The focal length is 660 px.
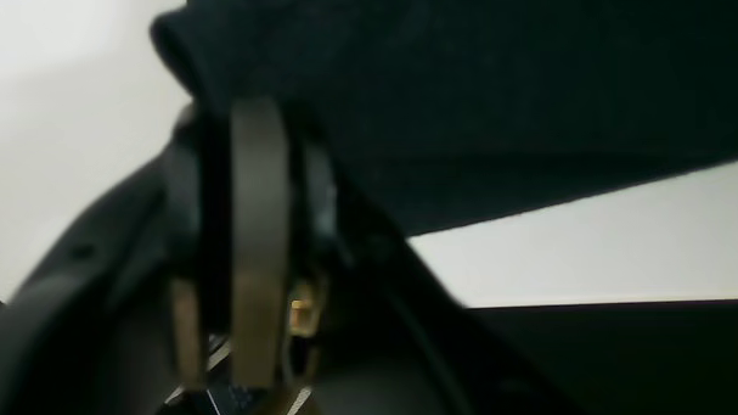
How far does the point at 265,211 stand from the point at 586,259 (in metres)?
0.145

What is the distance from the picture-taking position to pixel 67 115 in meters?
0.276

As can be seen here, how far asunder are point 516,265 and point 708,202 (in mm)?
54

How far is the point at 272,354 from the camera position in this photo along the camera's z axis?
9.8cm

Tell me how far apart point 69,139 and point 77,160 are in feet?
0.033

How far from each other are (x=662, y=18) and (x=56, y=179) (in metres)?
0.251

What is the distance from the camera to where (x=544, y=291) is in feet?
0.730

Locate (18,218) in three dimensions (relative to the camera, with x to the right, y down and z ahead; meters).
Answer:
(-0.181, 0.006, 0.316)

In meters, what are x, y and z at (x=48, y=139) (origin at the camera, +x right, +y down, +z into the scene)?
(-0.149, -0.032, 0.286)

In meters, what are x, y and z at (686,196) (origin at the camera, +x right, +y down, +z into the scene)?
(0.082, -0.003, 0.194)

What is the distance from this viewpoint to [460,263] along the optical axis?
223 millimetres

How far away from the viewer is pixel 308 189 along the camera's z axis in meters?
0.094

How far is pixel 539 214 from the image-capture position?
20.8 cm

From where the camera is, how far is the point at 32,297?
70 mm

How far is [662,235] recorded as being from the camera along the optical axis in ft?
0.662

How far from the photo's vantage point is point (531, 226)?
0.212 meters
